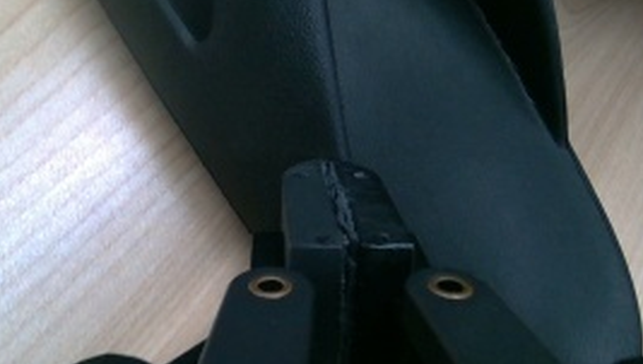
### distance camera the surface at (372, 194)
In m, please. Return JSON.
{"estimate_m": 0.092}

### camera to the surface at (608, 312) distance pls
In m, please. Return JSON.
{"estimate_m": 0.165}

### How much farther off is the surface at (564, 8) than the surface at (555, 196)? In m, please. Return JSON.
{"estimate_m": 0.049}

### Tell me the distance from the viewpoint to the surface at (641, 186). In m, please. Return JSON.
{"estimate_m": 0.205}

